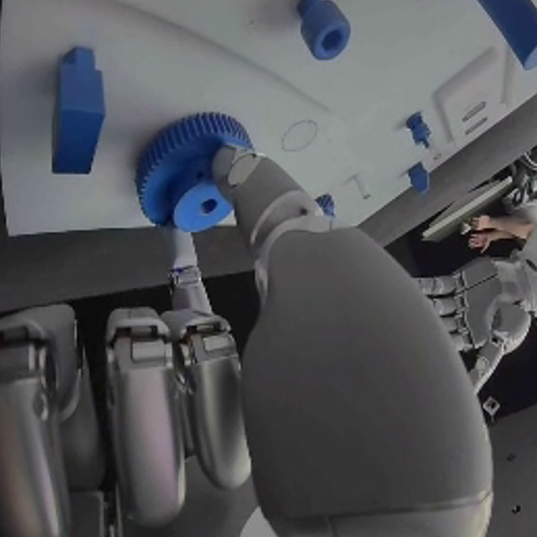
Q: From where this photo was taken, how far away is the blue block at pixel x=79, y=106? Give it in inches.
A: 2.3 in
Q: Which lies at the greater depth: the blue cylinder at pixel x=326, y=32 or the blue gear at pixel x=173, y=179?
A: the blue gear
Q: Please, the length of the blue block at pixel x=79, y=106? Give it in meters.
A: 0.031 m
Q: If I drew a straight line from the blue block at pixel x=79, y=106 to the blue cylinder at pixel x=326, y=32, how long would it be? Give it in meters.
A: 0.067 m
